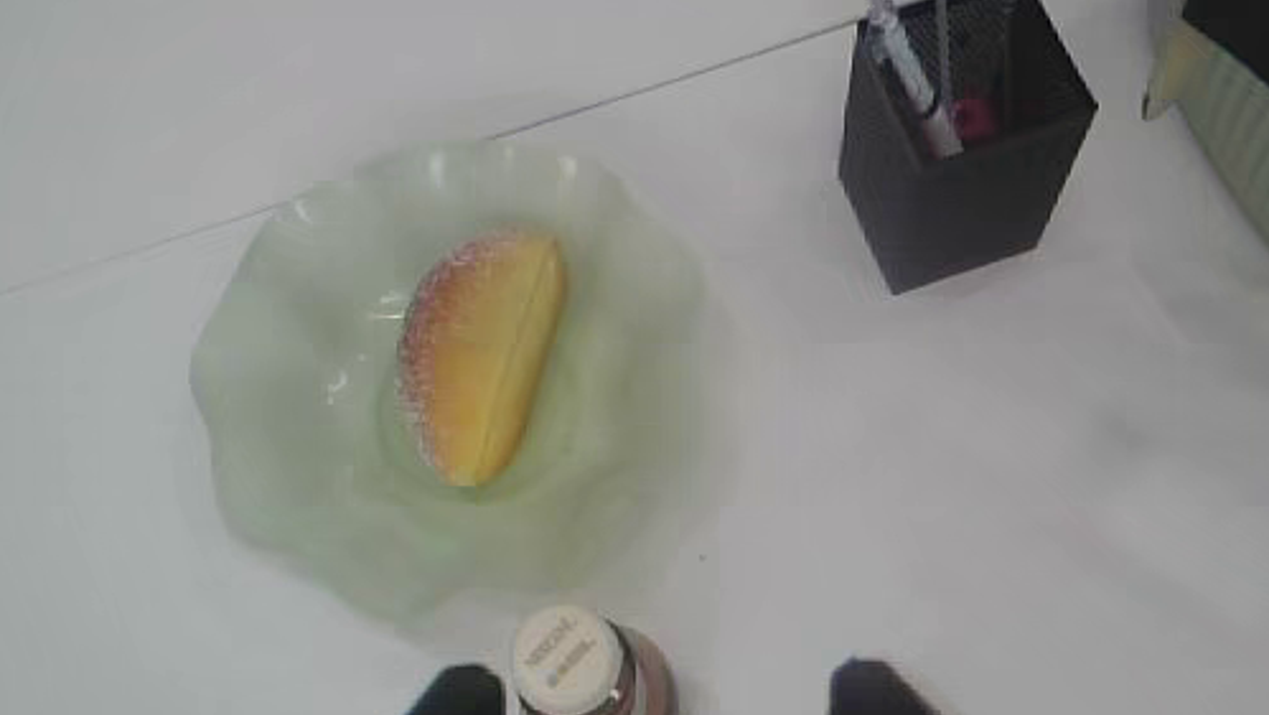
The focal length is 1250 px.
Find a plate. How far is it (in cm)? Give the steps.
Pixel: (324, 484)
Opposite edges: (206, 422), (698, 331)
Apparent size = √((698 - 206)² + (422 - 331)²) = 500 px
Physical size ≈ 20.9 cm
Distance from the camera = focal length × physical size / apparent size = 1250 × 20.9 / 500 = 52.2 cm
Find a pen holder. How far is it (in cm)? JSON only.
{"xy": [939, 217], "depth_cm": 51.7}
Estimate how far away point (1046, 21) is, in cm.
49.8
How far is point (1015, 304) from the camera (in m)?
0.569
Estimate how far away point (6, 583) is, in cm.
56.4
